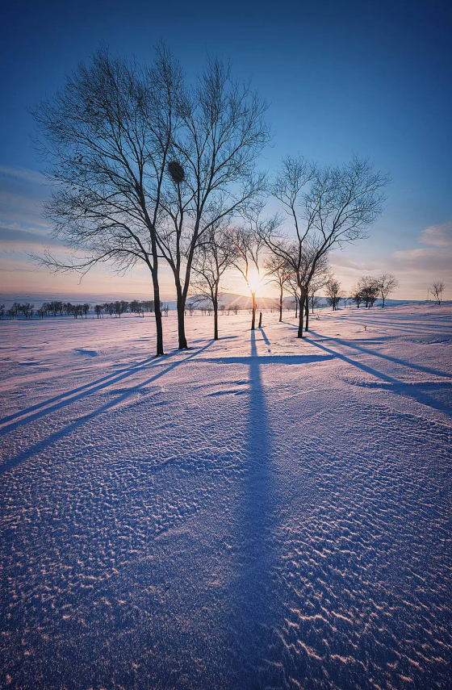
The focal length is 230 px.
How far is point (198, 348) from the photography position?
35.1ft

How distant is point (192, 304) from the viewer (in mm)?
20047

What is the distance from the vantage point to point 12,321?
4772cm

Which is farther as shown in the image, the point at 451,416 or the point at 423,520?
the point at 451,416

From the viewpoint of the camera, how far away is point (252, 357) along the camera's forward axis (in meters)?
7.00

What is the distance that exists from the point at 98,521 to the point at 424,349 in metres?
8.42

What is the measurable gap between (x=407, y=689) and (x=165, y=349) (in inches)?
428

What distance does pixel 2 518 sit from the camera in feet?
5.93

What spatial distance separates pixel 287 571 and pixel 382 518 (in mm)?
842

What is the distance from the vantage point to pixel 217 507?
181 centimetres

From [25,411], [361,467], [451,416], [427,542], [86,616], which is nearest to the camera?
[86,616]

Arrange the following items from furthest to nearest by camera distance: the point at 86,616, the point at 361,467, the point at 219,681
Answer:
the point at 361,467
the point at 86,616
the point at 219,681

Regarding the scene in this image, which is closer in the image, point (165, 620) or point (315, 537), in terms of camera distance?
point (165, 620)

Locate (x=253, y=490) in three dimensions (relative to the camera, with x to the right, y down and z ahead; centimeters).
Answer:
(23, 126, 196)

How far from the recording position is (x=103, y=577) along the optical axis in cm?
137

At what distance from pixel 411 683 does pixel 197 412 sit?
2.73 m

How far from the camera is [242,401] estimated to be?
146 inches

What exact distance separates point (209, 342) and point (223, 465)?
12.2 m

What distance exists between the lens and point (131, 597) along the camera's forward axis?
50.1 inches

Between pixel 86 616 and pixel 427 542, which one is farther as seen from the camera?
pixel 427 542

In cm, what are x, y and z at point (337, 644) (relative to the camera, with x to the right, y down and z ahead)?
(54, 144, 109)

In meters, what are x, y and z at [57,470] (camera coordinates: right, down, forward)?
(-1.74, 1.29, 2.34)

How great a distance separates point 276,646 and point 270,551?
39 cm
